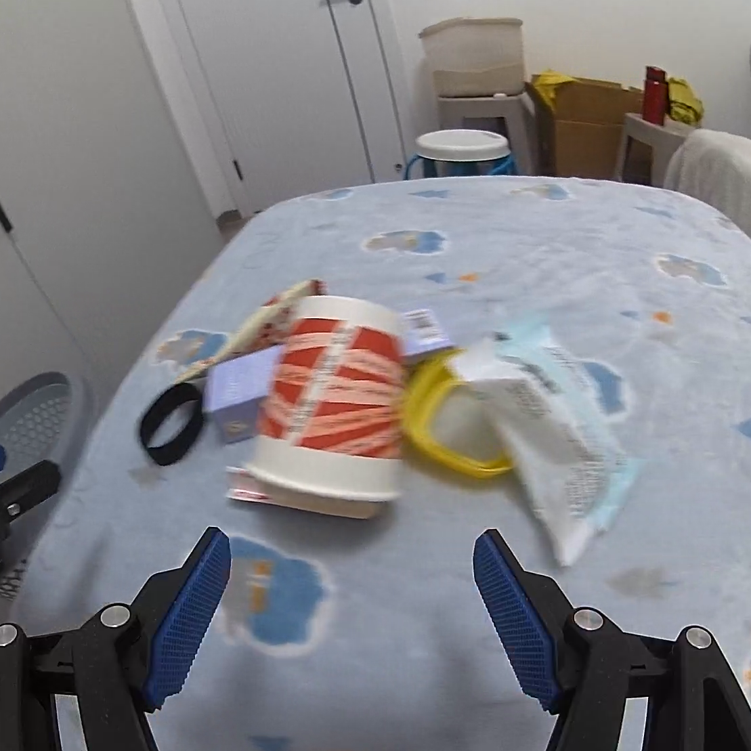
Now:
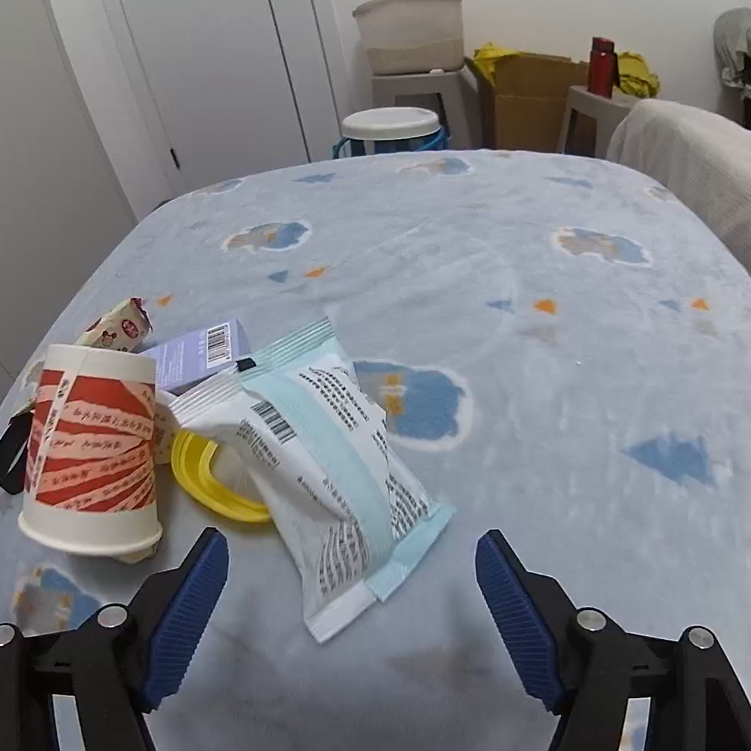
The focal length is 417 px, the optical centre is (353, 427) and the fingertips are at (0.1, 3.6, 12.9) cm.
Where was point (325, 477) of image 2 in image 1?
[578, 425]
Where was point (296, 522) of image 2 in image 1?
[539, 468]
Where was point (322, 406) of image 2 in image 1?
[563, 373]
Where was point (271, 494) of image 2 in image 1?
[521, 444]
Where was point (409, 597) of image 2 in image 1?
[620, 531]
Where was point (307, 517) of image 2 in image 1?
[550, 462]
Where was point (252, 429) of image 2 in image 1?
[527, 384]
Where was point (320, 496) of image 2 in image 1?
[577, 439]
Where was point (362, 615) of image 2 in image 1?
[589, 545]
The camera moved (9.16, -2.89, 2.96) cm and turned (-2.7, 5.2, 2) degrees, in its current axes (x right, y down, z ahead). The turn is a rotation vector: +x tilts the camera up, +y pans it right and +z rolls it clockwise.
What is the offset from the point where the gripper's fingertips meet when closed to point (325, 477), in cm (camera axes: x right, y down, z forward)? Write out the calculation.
Same point in image 1: (578, 425)
Lens distortion: too large to triangulate
Depth by eye ≈ 13.8 cm
Right of the camera = (x - centre x) × depth / focal length = (325 - 353) × 13.8 / 417 = -0.9 cm
Down from the camera = (y - centre y) × depth / focal length = (477 - 427) × 13.8 / 417 = 1.7 cm
Offset = (right, down, depth) - fingertips = (-0.9, 1.7, 13.8) - (0.1, 3.6, 12.9) = (-1.0, -1.9, 0.9) cm
If I closed now, would that point be between the fingertips? maybe
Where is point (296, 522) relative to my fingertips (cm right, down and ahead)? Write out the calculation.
Same point in image 1: (539, 468)
Lens distortion: too large to triangulate
Depth by eye ≈ 15.4 cm
Right of the camera = (x - centre x) × depth / focal length = (296 - 353) × 15.4 / 417 = -2.1 cm
Down from the camera = (y - centre y) × depth / focal length = (522 - 427) × 15.4 / 417 = 3.5 cm
Offset = (right, down, depth) - fingertips = (-2.1, 3.5, 15.4) - (0.1, 3.6, 12.9) = (-2.2, -0.1, 2.5) cm
If I closed now, would that point be between the fingertips? no
